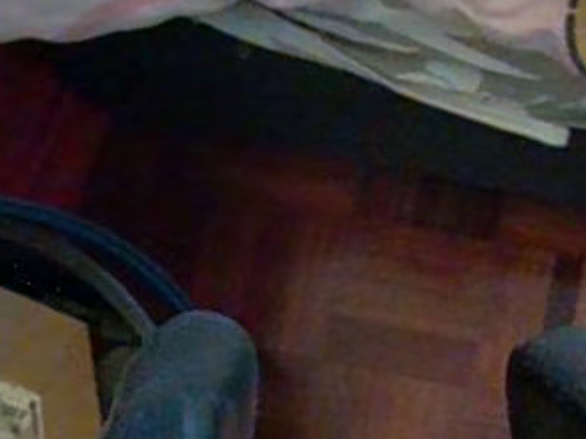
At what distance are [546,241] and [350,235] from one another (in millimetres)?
170

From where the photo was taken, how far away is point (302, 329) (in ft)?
2.28

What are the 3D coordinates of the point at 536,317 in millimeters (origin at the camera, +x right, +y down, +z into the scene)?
(207, 84, 677)

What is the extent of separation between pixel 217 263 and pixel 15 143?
200 millimetres

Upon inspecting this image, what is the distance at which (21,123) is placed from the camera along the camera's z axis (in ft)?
1.98

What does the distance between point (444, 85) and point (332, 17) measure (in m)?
0.08

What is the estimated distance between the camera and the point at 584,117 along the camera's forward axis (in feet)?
1.49

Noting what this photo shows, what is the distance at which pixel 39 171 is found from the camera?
64.1 cm

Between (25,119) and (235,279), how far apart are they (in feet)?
0.71

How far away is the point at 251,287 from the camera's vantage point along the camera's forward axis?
70.7 centimetres

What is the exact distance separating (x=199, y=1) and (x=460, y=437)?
17.33 inches

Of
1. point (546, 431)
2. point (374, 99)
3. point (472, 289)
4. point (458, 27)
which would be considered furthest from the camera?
point (472, 289)

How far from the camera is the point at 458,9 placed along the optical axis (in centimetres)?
35.4

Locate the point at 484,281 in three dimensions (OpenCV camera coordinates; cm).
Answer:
(16.4, 5.4, 68.8)

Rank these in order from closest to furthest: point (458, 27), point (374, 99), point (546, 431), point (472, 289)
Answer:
1. point (546, 431)
2. point (458, 27)
3. point (374, 99)
4. point (472, 289)

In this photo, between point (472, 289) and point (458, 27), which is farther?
point (472, 289)

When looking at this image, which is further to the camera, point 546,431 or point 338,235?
point 338,235

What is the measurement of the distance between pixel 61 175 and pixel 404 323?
31.2cm

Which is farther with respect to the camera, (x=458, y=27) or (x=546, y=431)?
(x=458, y=27)

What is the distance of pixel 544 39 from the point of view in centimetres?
34.6

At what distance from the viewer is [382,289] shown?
69.5cm

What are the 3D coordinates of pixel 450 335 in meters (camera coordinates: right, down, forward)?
(0.134, 0.100, 0.680)

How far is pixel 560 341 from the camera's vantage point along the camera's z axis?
9.0cm
